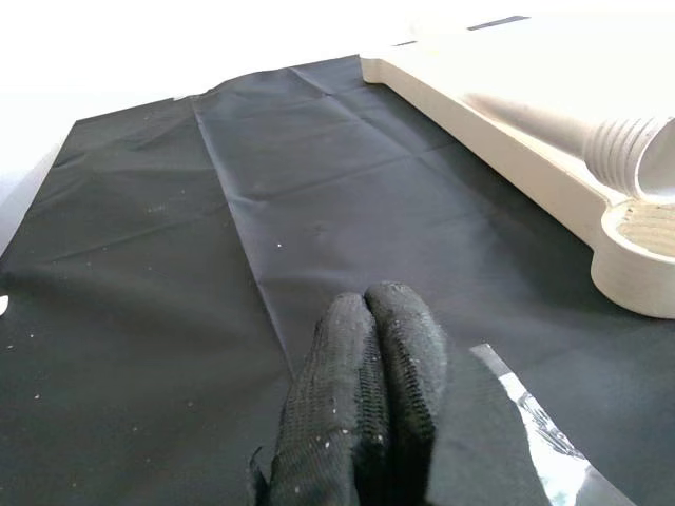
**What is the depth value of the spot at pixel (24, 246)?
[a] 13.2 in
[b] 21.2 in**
[a]

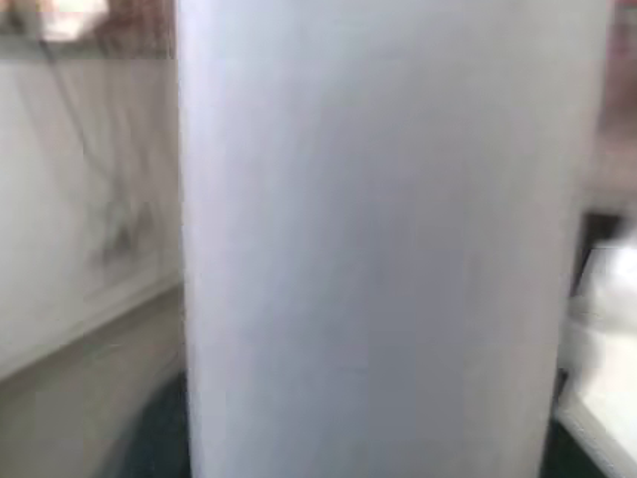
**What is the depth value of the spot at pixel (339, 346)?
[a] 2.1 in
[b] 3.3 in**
[a]

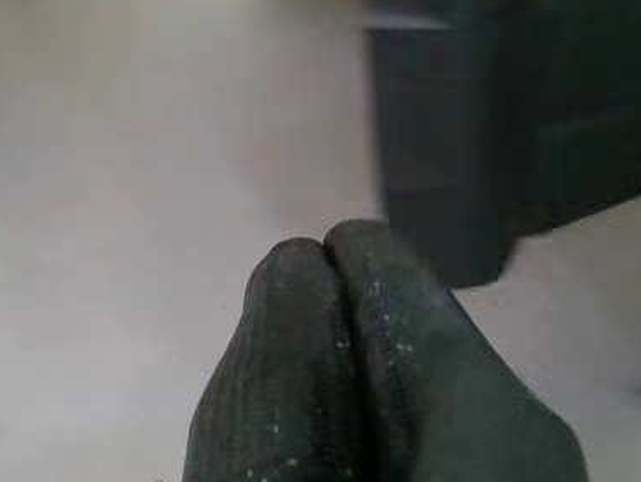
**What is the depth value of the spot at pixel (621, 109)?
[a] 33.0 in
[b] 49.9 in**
[a]

